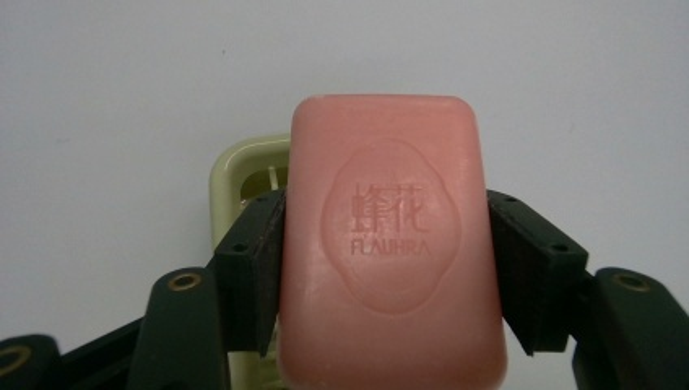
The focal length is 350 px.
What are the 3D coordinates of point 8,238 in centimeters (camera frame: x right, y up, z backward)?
(-14.9, -1.9, -15.6)

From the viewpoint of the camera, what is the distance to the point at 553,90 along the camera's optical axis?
0.217 m

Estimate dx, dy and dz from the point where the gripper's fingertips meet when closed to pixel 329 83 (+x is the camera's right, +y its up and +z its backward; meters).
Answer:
(-0.019, 0.073, -0.094)

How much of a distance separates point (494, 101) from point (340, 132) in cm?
16.7

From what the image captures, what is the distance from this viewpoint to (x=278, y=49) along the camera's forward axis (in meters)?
0.216

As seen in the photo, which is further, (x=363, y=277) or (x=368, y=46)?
(x=368, y=46)

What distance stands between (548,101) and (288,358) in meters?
0.216

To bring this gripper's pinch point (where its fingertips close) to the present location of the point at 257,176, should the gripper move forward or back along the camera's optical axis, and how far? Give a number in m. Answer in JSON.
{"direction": "forward", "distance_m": 0.042}

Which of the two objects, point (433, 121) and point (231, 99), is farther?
point (231, 99)

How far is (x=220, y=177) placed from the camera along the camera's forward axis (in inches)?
5.55

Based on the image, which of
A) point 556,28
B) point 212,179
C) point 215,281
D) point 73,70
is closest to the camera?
point 215,281

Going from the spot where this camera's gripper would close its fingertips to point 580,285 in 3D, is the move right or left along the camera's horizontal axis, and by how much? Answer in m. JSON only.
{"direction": "right", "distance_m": 0.036}

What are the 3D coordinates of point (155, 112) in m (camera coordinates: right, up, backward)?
(-0.103, 0.045, -0.190)

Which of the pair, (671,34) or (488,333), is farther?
(671,34)

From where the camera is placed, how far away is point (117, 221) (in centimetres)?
16.2

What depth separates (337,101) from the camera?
80mm

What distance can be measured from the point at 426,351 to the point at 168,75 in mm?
203

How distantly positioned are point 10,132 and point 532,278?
239mm

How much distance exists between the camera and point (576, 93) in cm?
21.8

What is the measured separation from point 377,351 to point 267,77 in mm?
178

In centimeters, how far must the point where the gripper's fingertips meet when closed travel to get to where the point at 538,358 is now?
10.2

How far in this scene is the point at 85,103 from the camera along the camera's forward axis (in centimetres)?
18.9

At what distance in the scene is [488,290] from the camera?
7.5cm

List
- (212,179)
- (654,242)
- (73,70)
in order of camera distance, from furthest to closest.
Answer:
1. (73,70)
2. (654,242)
3. (212,179)

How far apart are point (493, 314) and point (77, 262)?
168mm

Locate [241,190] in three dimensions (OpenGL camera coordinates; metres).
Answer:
(-0.045, 0.002, -0.153)

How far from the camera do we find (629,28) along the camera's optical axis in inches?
9.79
